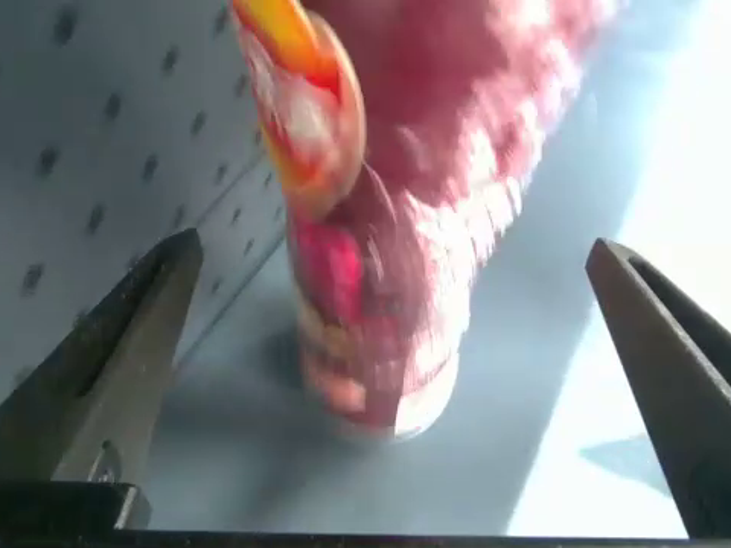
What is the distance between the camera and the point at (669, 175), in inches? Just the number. 11.3
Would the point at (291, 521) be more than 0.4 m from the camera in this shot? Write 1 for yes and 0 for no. 0
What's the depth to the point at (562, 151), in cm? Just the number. 29.9
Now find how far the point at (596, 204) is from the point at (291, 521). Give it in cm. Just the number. 22.1
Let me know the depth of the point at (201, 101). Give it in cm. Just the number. 17.9
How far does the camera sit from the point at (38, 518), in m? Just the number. 0.060
